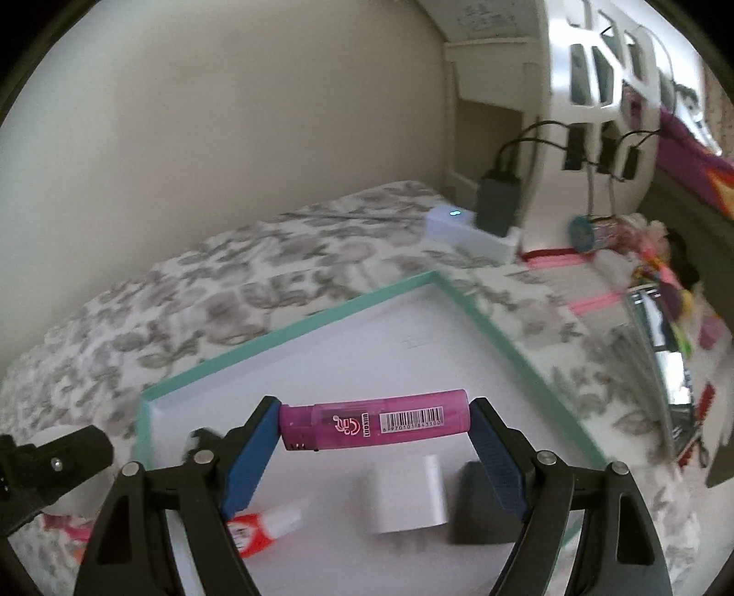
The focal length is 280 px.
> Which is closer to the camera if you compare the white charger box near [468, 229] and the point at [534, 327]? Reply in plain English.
The point at [534, 327] is nearer.
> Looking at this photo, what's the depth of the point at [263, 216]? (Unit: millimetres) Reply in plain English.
The depth is 440 millimetres.
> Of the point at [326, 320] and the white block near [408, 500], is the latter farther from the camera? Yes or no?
No.
